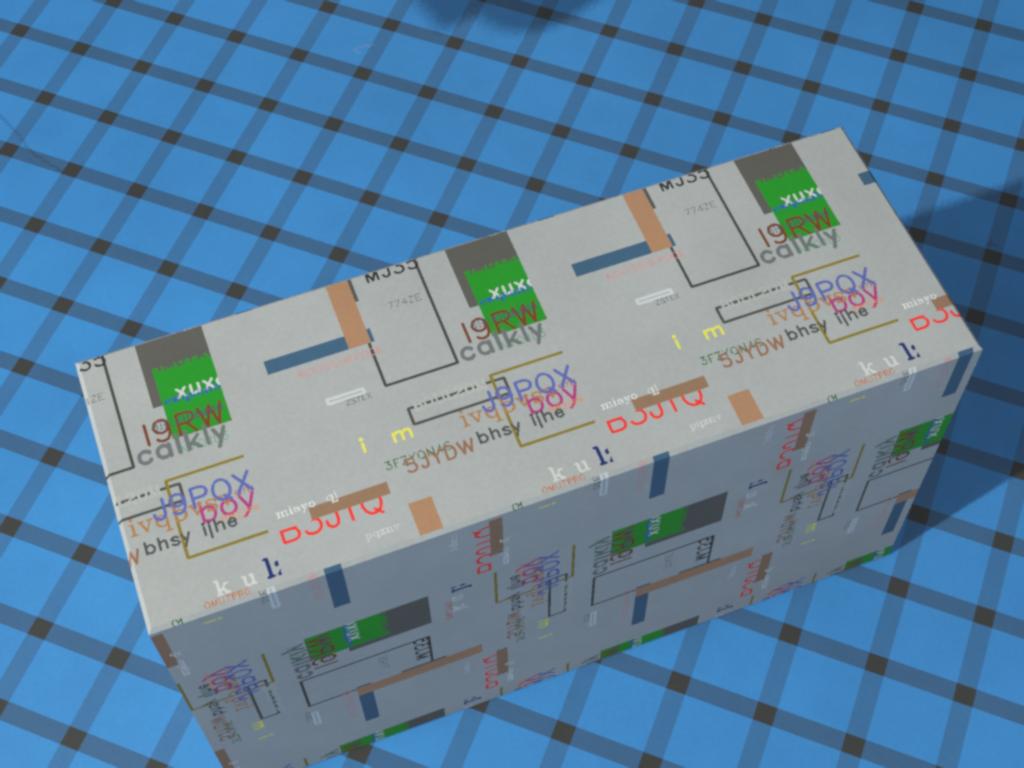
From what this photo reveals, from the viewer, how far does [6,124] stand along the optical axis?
0.452m

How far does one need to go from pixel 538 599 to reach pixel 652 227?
7.9 centimetres

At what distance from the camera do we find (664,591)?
343 mm

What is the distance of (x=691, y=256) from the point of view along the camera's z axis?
1.014 feet

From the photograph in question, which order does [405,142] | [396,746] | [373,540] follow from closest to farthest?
[373,540]
[396,746]
[405,142]

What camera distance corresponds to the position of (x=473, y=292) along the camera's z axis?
305mm

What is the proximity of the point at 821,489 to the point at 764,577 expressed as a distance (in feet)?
0.130

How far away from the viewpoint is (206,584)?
27.4 cm

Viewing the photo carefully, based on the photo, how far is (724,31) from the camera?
18.40 inches

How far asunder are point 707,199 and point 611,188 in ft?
0.402

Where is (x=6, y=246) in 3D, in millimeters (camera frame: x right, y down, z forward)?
(-139, -38, 429)

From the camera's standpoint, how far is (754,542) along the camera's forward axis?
1.110 feet

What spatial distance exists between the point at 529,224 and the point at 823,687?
13.2cm

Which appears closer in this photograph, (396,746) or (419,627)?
(419,627)

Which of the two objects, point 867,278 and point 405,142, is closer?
point 867,278

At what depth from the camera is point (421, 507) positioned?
11.07 inches

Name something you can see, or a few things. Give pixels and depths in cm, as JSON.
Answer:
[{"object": "box", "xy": [526, 449], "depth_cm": 28.7}]

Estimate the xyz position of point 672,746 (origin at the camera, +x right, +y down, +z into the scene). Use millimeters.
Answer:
(36, 82, 354)
